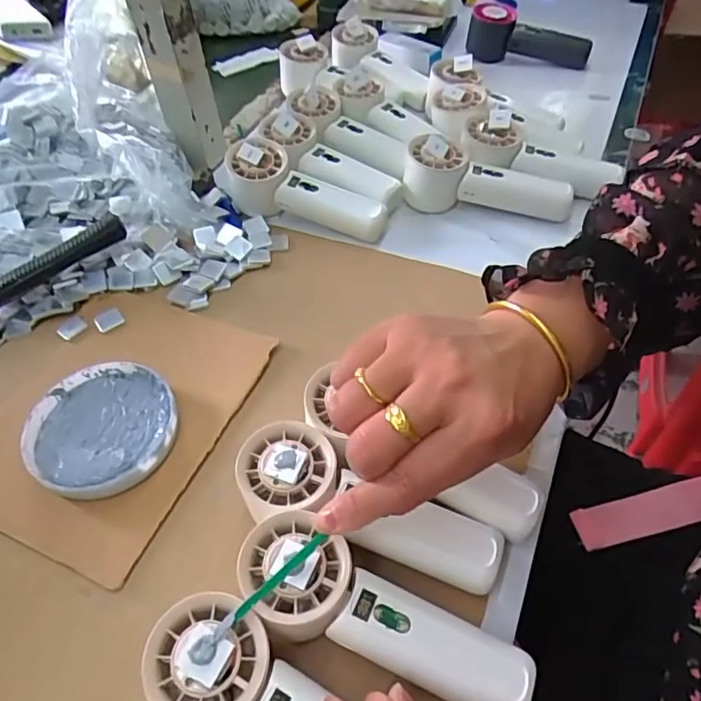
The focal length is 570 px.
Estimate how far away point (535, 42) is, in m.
0.707
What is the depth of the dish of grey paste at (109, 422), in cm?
39.9
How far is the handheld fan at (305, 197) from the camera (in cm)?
53.4
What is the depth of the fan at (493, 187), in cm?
54.1
